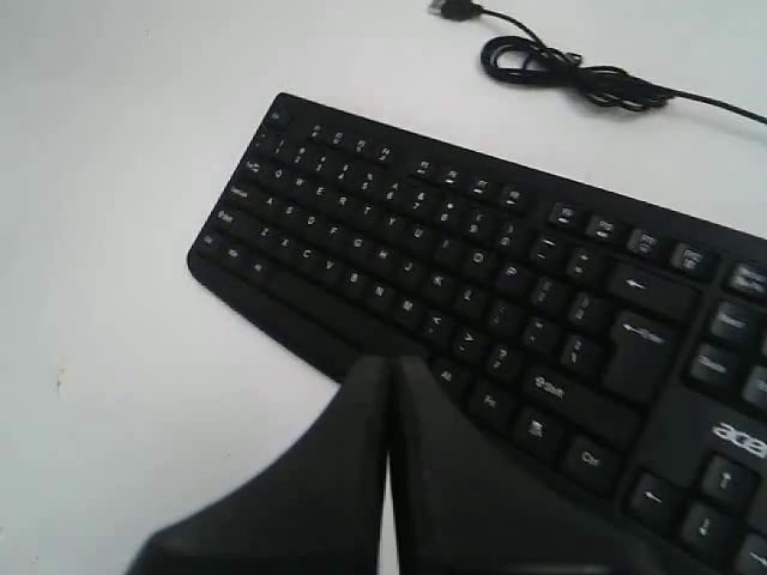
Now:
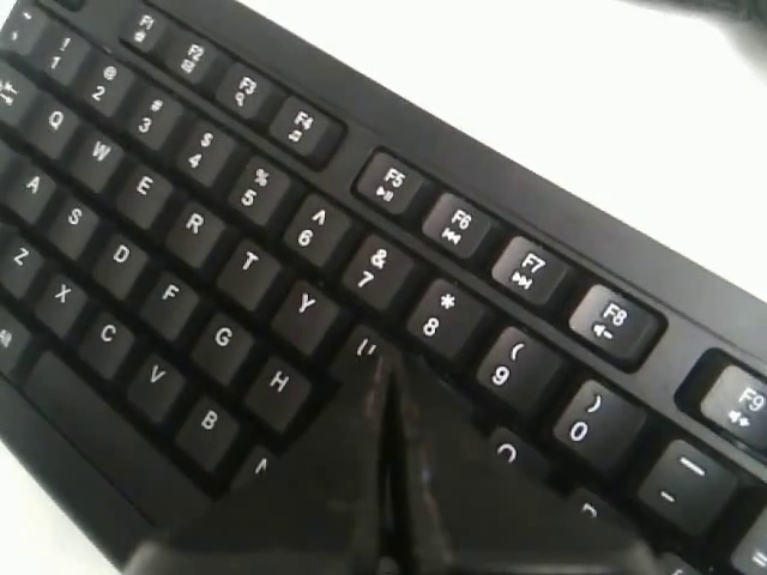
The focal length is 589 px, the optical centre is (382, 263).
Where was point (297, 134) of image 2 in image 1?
[383, 157]
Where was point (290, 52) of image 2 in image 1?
[379, 128]
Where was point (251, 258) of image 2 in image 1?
[367, 209]
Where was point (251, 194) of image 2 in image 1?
[365, 184]
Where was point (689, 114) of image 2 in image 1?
[550, 126]
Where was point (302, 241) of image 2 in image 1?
[389, 197]
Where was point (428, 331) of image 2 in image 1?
[442, 218]
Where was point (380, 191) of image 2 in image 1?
[419, 170]
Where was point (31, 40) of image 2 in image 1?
[265, 145]
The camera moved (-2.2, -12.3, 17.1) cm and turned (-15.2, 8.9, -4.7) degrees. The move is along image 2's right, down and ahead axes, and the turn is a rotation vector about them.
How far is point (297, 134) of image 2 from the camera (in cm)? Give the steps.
Match in image 1: (383, 157)
Lens distortion: small
With the camera's turn undone = (383, 157) rotated by (15.2, -8.9, 4.7) degrees = (303, -23)
Shift in y = -23 - 134 = -157 px
Pixels from centre = -23 - 263 = -286 px
Depth = (focal length * move down - pixels from centre * move ahead) / shift = (589 * (-12.3) - (-286) * 17.1) / (-157) = (-7244.7 - (-4890.6)) / (-157) = -2354.1 / (-157) = 15.0 cm
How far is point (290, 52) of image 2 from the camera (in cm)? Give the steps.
Match in image 1: (379, 128)
Lens distortion: small
With the camera's turn undone = (379, 128) rotated by (15.2, -8.9, 4.7) degrees = (300, -58)
Shift in y = -58 - 52 = -110 px
Pixels from centre = -58 - 263 = -321 px
Depth = (focal length * move down - pixels from centre * move ahead) / shift = (589 * (-12.3) - (-321) * 17.1) / (-110) = (-7244.7 - (-5489.1)) / (-110) = -1755.6 / (-110) = 16.0 cm
